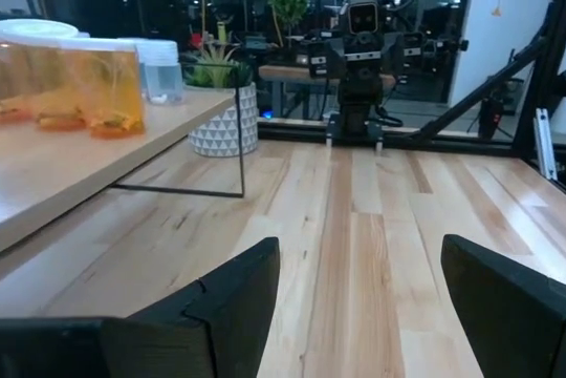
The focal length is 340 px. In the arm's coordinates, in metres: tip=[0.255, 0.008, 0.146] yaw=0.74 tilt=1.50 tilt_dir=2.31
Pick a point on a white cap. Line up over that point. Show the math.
White cap: pixel (28, 32)
Going straight down, the gripper lands: below the image
Gap right in the image ≈ -0.223 m
Gap up in the image ≈ 0.165 m
Image right, in the arm's axes = (cos(yaw), sin(yaw)) = (cos(0.74), sin(0.74)) = (0.738, 0.674)
Image up, in the arm's axes = (-sin(yaw), cos(yaw)) = (-0.674, 0.738)
Move = gap right * image right + gap up * image up = -0.223 * (0.738, 0.674) + 0.165 * (-0.674, 0.738) = (-0.276, -0.029) m
Target = tip + move = (0.255, 0.008) + (-0.276, -0.029) = (-0.021, -0.021) m
Length of the move = sqrt((-0.276)^2 + (-0.029)^2) = 0.278 m
Lined up already (within 0.02 m)? 0.278 >= 0.02, so no
